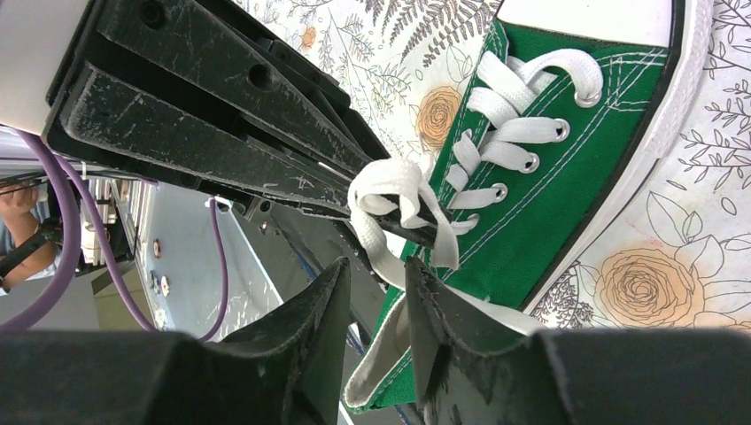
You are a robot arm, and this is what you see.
Along the gripper's pointing direction, how far is the fingertip plane from the small green canvas sneaker at column 583, row 88 in cm? Roughly is fine. Use a full sentence.
Looking down the gripper's axis, the fingertips are behind the small green canvas sneaker at column 583, row 88 by 5 centimeters.
Determine whether the gripper is lined up with the small green canvas sneaker at column 583, row 88 to a tolerance of 4 centimeters. Yes or no?
no
